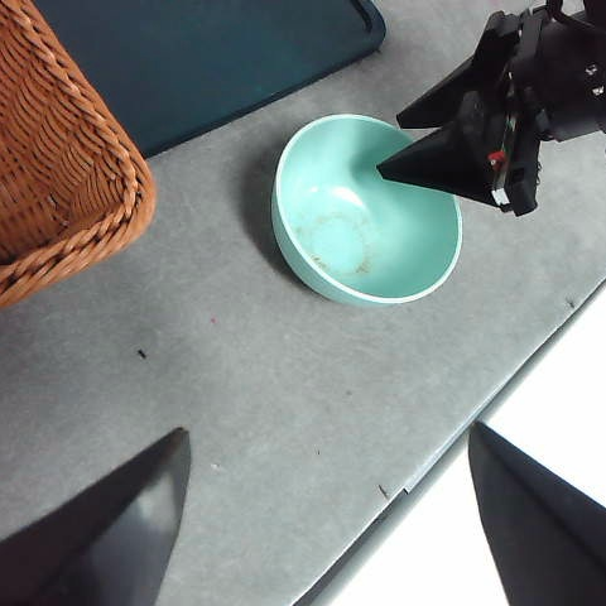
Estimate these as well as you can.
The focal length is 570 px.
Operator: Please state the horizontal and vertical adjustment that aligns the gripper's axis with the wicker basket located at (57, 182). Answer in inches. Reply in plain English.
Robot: The alignment correction needed for the wicker basket located at (57, 182) in the gripper's frame is 5.6 inches to the left and 1.0 inches up.
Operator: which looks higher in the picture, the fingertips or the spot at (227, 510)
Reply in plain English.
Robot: The fingertips are higher in the picture.
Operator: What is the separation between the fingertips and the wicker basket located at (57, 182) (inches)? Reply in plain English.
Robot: Distance from the claw tips to the wicker basket is estimated at 9.6 inches.
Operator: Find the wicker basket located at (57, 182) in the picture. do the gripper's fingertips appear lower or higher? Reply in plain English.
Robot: The gripper's fingertips are lower in the picture.
